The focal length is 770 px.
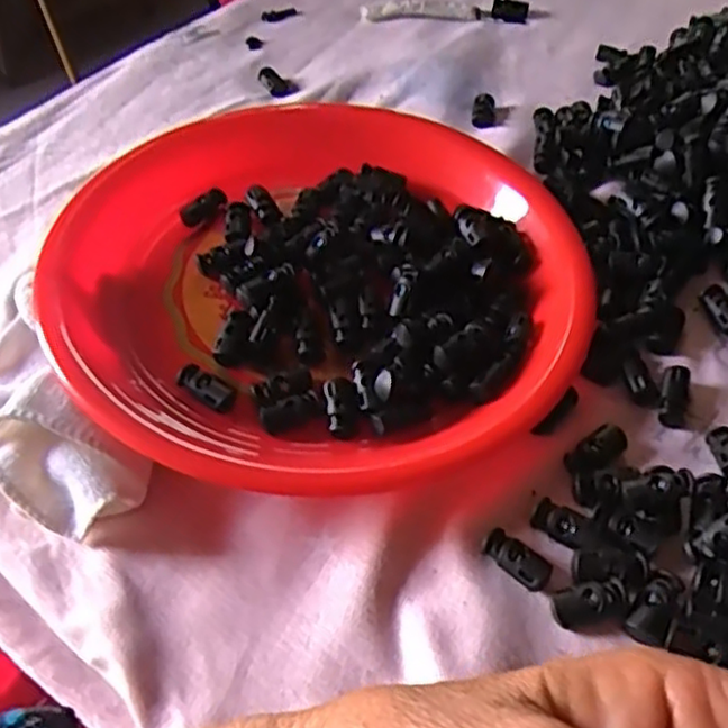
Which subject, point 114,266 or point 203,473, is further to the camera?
point 114,266

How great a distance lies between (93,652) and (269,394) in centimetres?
12.4

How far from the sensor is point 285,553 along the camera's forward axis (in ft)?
1.029

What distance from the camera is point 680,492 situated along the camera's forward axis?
306 millimetres

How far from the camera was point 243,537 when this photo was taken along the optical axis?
1.043 ft

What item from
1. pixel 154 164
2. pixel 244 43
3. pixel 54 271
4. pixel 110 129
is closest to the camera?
pixel 54 271

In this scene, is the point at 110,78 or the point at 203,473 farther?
the point at 110,78

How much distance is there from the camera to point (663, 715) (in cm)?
15.6

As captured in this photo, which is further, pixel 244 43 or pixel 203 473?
pixel 244 43

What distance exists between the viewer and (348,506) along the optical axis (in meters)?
0.322

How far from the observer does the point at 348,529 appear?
316 millimetres

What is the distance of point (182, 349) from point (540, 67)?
1.088 ft

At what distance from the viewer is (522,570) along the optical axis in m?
0.295

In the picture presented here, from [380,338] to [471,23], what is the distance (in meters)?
0.325

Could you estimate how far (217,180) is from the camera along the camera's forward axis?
1.390 feet

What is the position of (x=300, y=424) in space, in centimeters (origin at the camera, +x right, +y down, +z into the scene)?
(-2.8, 2.6, 33.6)

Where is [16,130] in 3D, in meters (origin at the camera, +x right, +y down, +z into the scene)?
(-0.232, -0.156, 0.516)

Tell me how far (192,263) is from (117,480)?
132mm

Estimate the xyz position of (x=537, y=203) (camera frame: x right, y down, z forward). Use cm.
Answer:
(9.3, -8.5, 41.5)

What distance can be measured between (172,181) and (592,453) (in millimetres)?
256

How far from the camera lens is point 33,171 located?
48.9cm

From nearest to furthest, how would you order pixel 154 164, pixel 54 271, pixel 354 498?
pixel 354 498
pixel 54 271
pixel 154 164
